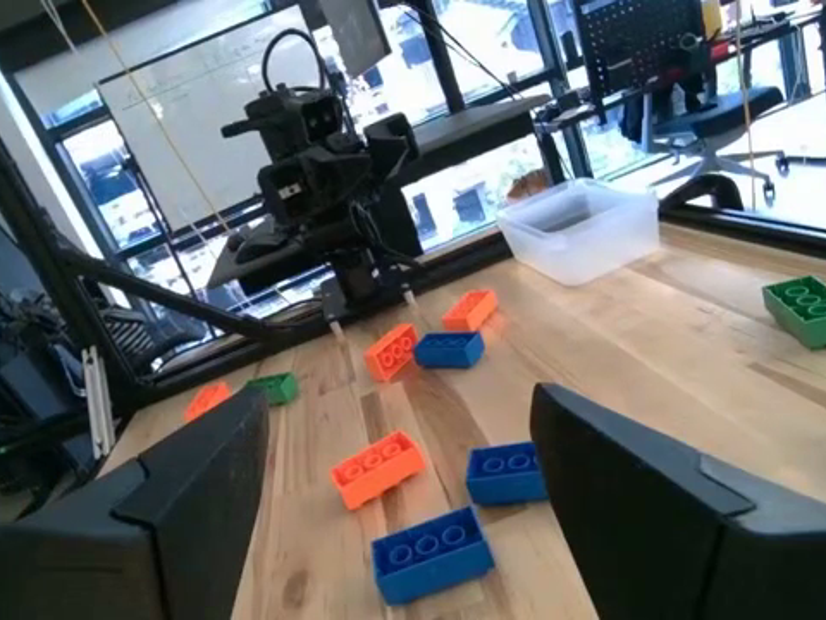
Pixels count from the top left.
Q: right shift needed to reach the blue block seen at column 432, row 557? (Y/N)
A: Y.
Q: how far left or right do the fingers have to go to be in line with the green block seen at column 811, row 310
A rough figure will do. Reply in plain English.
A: The sideways correction needed to align the end effector with the green block seen at column 811, row 310 is 30 cm to the right.
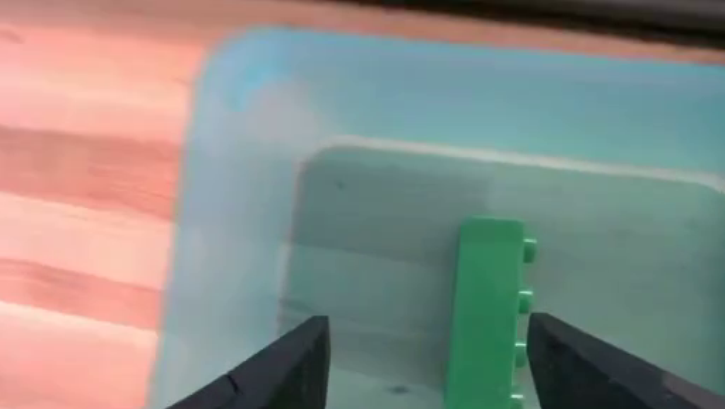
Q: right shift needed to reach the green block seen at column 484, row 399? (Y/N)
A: Y.
